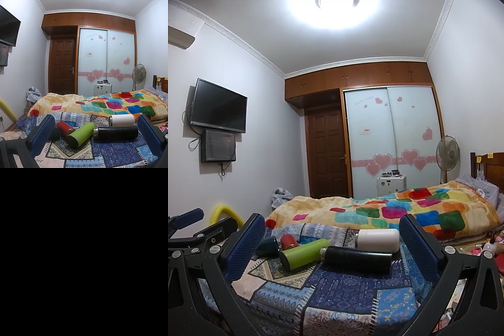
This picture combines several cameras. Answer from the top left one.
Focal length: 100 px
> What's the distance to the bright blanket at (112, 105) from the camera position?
approximately 98 cm
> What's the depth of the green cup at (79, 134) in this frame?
approximately 38 cm
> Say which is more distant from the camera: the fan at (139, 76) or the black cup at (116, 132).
the fan
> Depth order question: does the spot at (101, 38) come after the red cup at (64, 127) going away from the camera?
yes
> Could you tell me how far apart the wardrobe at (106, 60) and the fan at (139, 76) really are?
approximately 89 cm
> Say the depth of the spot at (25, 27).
approximately 148 cm
